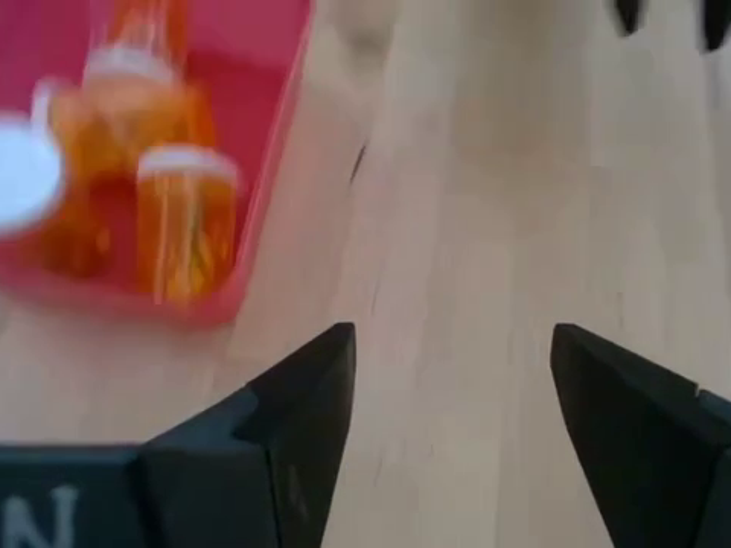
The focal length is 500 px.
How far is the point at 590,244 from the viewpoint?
0.283 meters

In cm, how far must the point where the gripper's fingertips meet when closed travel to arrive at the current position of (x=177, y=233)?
14.3

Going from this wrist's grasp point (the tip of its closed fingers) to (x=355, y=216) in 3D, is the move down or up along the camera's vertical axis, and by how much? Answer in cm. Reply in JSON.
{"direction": "up", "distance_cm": 4.9}

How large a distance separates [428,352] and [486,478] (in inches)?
2.57

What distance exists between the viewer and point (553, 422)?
0.241 metres

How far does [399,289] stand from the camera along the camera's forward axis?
0.838ft

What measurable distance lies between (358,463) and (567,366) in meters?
0.151

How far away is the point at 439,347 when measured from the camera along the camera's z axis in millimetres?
247

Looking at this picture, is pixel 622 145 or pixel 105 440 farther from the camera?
pixel 622 145

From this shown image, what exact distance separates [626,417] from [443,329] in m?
0.178

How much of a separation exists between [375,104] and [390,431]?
7.46 inches

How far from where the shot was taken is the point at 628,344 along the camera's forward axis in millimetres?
262

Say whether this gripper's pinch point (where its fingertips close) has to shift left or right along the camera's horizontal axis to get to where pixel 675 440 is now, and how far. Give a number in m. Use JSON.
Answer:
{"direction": "right", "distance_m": 0.021}

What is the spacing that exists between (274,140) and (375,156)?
66 millimetres

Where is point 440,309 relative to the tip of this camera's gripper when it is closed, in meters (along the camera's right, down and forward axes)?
(0.020, 0.000, 0.147)

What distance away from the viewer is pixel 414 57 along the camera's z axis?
1.034 feet

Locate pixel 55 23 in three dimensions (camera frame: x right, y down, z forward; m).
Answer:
(-0.160, -0.130, 0.267)

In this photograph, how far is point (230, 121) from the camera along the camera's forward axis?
0.908 feet

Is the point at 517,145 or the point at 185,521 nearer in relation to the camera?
the point at 185,521

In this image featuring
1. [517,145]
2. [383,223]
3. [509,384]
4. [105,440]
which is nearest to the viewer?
[105,440]

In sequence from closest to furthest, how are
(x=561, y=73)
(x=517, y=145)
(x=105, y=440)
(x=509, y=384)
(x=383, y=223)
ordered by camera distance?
(x=105, y=440) < (x=509, y=384) < (x=383, y=223) < (x=517, y=145) < (x=561, y=73)

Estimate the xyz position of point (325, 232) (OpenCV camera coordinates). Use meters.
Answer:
(-0.021, -0.022, 0.262)

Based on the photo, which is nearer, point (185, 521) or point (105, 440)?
point (185, 521)

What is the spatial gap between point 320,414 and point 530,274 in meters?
0.210

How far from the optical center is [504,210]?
0.282 meters

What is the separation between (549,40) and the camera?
1.115 ft

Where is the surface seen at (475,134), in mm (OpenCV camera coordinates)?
(69, -87, 300)
